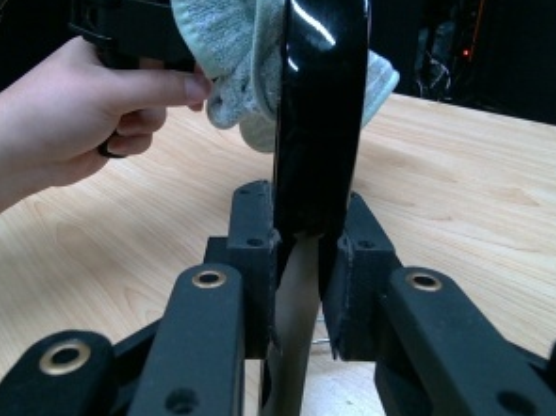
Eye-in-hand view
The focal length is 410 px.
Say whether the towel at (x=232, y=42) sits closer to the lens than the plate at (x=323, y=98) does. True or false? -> False
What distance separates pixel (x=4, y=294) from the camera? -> Approx. 298mm
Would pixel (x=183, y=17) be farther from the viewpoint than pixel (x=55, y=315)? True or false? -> False
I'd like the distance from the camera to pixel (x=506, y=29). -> Approx. 1614mm
